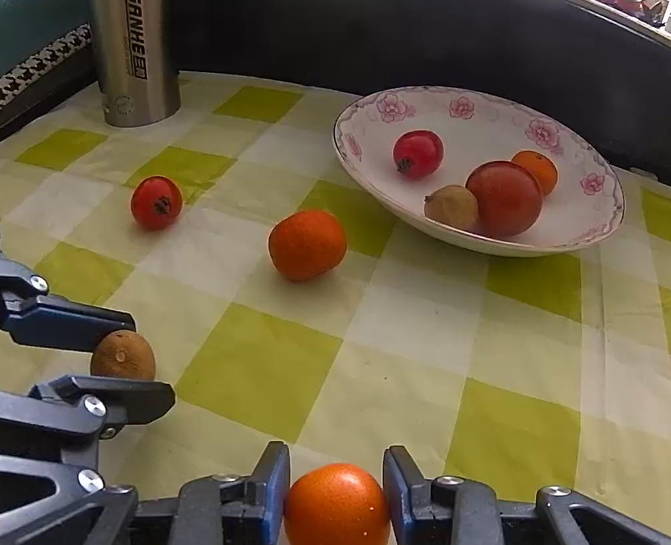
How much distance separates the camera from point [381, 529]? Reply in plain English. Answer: Roughly 11.2 cm.
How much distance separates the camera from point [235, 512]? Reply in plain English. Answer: Roughly 8.9 cm.
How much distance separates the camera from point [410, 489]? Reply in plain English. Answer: Roughly 9.9 cm.
